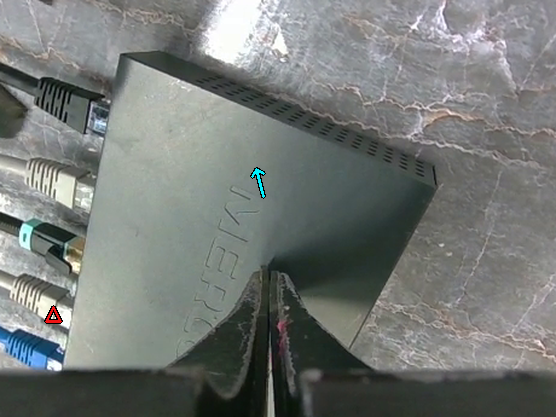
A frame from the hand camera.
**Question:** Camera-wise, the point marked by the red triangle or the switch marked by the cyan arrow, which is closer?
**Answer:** the switch marked by the cyan arrow

